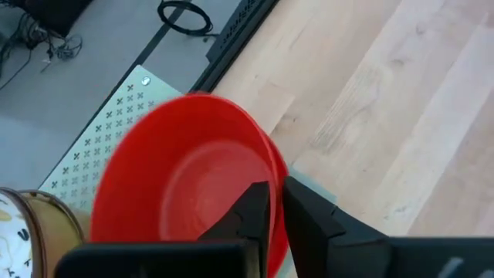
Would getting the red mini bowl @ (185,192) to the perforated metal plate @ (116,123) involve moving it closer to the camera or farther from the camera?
Farther.
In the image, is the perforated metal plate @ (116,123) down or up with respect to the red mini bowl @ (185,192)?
Up.
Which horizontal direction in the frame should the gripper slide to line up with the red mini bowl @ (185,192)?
Left.
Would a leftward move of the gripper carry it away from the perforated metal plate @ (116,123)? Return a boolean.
False
